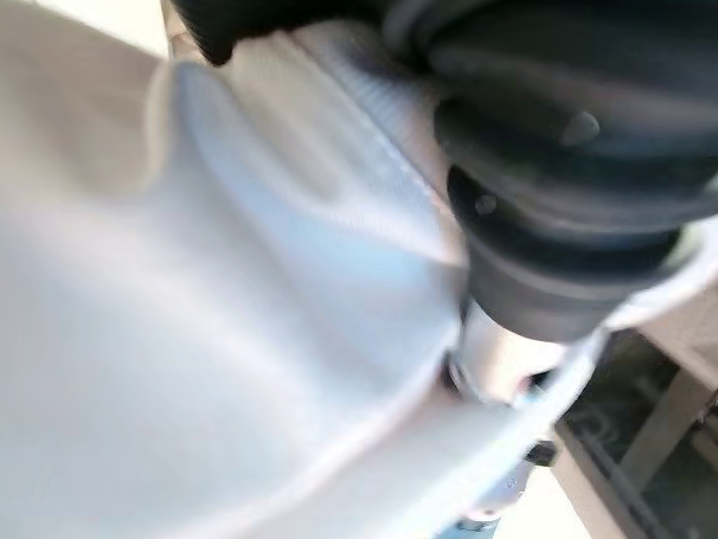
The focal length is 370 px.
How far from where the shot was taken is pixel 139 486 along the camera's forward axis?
0.256ft

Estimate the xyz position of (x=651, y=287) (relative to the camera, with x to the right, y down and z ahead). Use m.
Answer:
(0.048, 0.003, 0.058)

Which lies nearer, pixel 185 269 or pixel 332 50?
pixel 332 50

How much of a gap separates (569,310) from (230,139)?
0.078 m

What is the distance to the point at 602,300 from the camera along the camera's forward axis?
6.6cm

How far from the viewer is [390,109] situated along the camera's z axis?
0.065 meters

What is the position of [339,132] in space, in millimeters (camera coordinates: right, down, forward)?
(-3, -24, 65)

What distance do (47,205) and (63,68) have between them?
0.100 feet

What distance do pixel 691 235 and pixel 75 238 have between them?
105mm

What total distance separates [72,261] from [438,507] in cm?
10.2

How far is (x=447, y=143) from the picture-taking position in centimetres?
5.9

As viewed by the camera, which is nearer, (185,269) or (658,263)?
(658,263)

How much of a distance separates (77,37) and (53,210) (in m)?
0.040

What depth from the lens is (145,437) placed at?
2.96 inches

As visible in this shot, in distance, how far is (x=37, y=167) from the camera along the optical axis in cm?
7.1

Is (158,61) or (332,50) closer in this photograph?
(332,50)

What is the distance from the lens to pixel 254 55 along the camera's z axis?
0.207ft

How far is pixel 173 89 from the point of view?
7.1cm

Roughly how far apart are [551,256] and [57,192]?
0.092m

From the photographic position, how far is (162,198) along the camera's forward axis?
7.8 cm

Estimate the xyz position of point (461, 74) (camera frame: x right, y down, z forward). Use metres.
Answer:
(0.014, -0.027, 0.052)
